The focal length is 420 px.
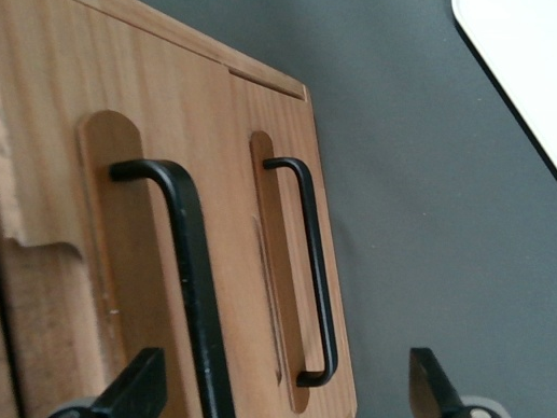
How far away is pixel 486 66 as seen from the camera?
33.8 cm

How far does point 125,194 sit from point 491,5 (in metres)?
0.330

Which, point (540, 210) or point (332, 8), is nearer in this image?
point (540, 210)

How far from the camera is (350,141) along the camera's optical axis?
39.5cm

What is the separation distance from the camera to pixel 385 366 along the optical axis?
406 millimetres

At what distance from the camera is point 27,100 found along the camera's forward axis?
141 mm

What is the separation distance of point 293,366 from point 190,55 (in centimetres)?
21.0

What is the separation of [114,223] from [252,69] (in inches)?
6.66

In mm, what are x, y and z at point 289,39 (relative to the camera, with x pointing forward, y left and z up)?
(410, -11, 167)

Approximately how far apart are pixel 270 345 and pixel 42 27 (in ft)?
0.666

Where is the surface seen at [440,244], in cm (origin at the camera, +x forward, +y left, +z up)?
(37.0, -14.8, -3.2)

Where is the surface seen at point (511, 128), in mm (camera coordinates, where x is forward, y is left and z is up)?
(335, -196, 68)

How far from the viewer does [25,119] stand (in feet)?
0.457

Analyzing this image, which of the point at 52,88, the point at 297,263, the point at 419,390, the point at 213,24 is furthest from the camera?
the point at 213,24

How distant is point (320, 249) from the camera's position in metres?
0.289

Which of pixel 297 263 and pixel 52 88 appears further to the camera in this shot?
pixel 297 263

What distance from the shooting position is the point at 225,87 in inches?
9.99

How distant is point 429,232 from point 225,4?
1.015 ft

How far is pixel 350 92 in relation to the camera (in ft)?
1.280

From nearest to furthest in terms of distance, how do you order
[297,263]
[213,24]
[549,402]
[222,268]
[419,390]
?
[419,390] → [222,268] → [297,263] → [549,402] → [213,24]

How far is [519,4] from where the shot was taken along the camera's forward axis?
12.67 inches

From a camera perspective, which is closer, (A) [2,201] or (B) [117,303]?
(A) [2,201]

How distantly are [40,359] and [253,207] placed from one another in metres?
0.149
